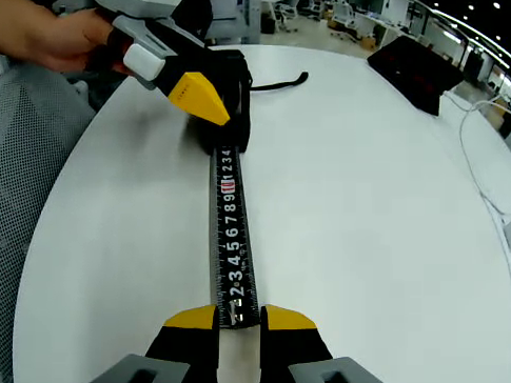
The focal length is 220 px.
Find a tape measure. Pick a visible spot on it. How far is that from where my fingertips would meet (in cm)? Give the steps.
Where the fingertips would meet: pixel (248, 296), depth ≈ 12.5 cm
Tape measure: pixel (234, 285), depth ≈ 11.6 cm
Forward = object depth - fingertip depth = 11.6 - 12.5 = -0.9 cm
Right of the fingertips ≈ -0.8 cm
Down from the fingertips ≈ -1.1 cm
Total distance = √(forward² + right² + down²) = √((-0.9)² + (-0.8)² + (-1.1)²) = 1.6 cm
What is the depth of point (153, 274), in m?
0.141
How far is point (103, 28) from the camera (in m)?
0.131
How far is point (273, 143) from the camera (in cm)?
22.0
